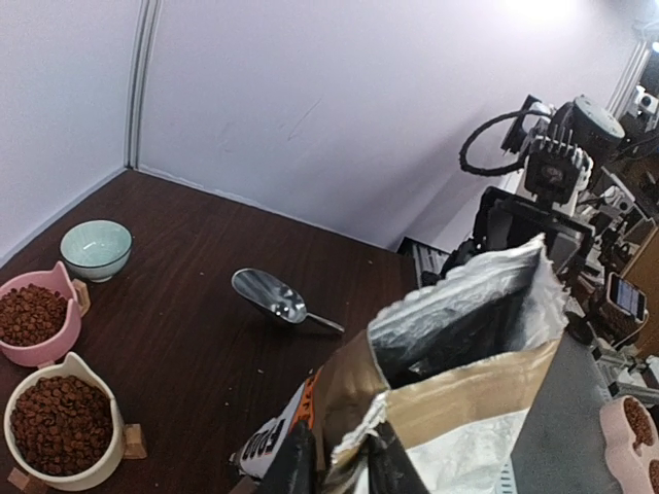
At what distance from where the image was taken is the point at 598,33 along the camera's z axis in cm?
48.6

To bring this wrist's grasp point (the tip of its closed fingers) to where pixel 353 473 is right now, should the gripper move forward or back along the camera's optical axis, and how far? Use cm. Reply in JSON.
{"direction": "back", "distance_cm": 2.1}

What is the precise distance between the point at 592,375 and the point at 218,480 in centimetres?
78.6

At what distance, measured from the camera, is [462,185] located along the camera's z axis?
2.398 ft

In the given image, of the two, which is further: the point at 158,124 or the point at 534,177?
the point at 158,124

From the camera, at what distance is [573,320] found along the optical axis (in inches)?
29.66

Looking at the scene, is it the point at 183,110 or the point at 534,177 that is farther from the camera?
the point at 183,110

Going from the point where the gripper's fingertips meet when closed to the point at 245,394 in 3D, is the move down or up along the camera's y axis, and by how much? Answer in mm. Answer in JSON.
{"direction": "down", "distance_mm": 112}

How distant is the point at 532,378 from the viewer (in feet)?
0.36

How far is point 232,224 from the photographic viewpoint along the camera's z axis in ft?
2.15

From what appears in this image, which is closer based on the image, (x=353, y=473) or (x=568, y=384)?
(x=353, y=473)

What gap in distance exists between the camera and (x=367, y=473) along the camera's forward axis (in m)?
0.07

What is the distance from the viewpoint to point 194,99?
0.67 m

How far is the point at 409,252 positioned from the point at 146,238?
1.863 ft

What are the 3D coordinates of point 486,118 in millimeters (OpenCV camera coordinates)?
(309, -291, 640)

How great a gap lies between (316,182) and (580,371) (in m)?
0.74

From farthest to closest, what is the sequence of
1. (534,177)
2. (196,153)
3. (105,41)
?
(196,153)
(105,41)
(534,177)

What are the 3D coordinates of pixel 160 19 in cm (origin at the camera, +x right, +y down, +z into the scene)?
(-38.7, -51.9, 56.1)

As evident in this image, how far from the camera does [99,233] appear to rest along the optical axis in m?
0.45

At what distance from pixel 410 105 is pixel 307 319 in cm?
46.2

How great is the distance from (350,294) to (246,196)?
0.37m

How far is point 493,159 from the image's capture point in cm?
67.3

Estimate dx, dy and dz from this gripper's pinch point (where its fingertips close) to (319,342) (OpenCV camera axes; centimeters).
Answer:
(-2.8, 6.9, 40.1)

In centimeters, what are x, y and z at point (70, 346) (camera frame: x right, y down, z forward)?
(-32.1, 10.6, 32.1)

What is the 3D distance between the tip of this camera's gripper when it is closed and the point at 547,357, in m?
0.08

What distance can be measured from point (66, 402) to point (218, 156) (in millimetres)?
622

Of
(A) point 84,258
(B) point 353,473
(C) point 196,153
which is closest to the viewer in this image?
(B) point 353,473
